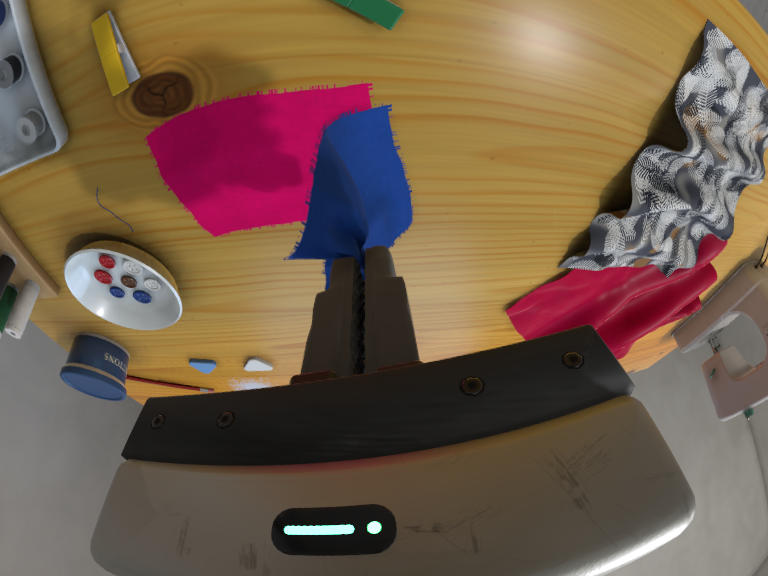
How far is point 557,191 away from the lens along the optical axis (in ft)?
0.760

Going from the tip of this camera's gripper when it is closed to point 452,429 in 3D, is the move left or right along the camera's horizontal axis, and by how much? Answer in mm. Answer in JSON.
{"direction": "right", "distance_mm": 20}

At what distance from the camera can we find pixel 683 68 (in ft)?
0.442

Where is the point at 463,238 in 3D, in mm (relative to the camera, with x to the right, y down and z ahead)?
(64, -40, 266)

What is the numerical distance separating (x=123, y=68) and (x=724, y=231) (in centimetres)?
53.8

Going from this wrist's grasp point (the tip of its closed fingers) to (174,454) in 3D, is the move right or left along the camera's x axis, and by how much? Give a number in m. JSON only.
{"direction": "left", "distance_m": 0.035}

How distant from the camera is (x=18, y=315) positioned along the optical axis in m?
0.181

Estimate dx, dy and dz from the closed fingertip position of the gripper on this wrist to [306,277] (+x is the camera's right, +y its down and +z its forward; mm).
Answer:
(-57, 0, 130)

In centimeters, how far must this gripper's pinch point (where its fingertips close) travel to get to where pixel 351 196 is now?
3.8

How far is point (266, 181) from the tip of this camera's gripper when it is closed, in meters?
0.098

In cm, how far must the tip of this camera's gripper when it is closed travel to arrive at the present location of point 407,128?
9.1

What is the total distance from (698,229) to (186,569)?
1.591 feet

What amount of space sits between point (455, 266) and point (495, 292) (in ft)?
0.238

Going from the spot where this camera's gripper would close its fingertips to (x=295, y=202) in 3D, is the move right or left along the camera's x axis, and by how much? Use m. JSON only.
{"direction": "left", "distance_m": 0.050}

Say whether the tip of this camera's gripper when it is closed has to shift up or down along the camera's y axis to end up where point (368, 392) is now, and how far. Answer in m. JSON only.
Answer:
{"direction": "down", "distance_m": 0.029}

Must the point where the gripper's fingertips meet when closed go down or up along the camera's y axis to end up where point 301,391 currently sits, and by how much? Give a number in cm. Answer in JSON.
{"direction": "down", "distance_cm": 3.0}

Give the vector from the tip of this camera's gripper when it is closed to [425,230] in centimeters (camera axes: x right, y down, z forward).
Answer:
(4.0, -3.5, 10.1)

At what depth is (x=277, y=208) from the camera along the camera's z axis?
216 mm

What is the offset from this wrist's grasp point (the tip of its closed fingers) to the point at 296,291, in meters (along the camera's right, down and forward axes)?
(-0.070, 0.012, 0.144)

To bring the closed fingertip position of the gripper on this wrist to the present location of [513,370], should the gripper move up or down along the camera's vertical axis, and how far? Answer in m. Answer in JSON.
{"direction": "down", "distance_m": 0.024}
